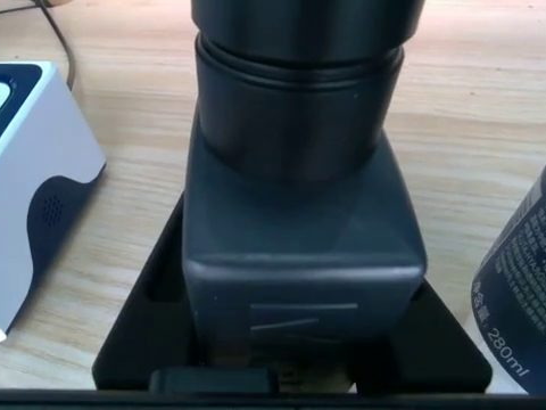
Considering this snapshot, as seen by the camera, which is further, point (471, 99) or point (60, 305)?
point (471, 99)

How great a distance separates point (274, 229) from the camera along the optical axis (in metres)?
0.064

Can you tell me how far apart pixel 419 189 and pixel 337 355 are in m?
0.149

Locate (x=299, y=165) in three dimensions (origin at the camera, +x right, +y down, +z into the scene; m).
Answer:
(0.005, -0.007, 0.066)

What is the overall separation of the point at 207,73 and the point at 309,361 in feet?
0.201

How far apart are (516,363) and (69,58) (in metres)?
0.363

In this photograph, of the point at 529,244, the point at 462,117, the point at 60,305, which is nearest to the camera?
the point at 529,244

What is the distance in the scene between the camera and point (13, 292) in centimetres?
14.1

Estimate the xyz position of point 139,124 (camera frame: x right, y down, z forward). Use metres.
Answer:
(-0.092, -0.055, 0.249)

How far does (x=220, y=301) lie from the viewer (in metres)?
0.063

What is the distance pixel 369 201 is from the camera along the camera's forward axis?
69 millimetres

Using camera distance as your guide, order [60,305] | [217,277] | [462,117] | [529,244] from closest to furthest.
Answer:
1. [217,277]
2. [529,244]
3. [60,305]
4. [462,117]

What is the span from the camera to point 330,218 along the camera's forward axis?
66 mm

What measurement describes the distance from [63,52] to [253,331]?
1.177 ft

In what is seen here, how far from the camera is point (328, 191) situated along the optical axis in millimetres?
70

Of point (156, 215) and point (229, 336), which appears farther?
point (156, 215)

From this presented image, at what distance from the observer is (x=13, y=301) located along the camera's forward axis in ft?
0.463

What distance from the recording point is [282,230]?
6.3 centimetres

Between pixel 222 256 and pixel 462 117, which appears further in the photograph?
pixel 462 117

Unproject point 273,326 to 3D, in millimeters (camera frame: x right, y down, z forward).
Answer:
(0, 23, 69)

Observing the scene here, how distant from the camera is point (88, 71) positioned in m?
0.301

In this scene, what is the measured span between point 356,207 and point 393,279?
1.4 centimetres
